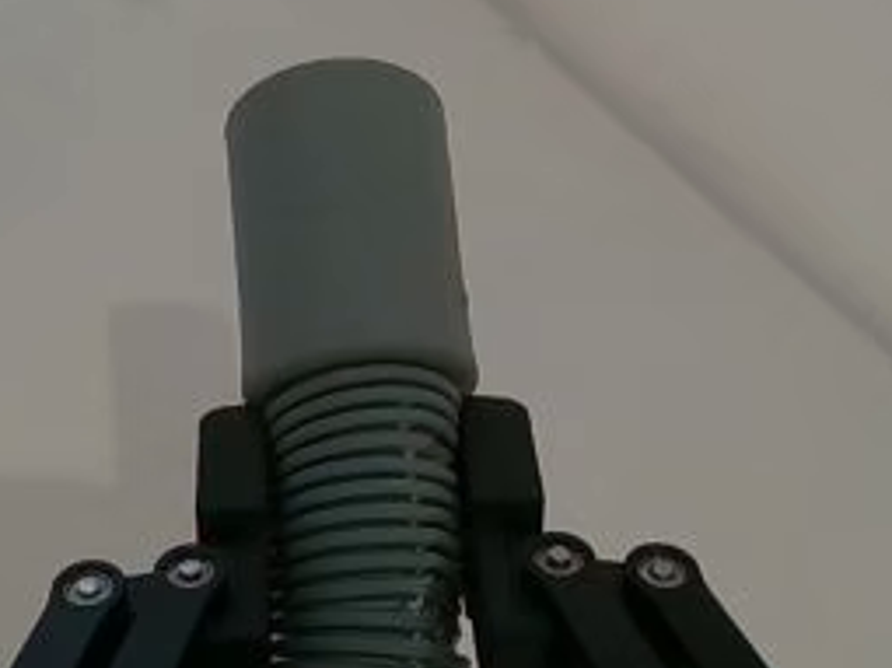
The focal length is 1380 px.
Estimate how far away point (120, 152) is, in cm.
38.7
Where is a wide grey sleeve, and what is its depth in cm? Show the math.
Location: (348, 218)
Endpoints: (232, 236), (455, 220)
Apparent span = √((455 − 232)² + (236 − 220)²) = 224 px
Actual span ≈ 2.9 cm
Distance = focal length × actual span ÷ apparent span = 1380 × 2.9 ÷ 224 = 17.9 cm
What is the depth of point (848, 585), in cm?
36.8
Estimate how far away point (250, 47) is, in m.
0.434
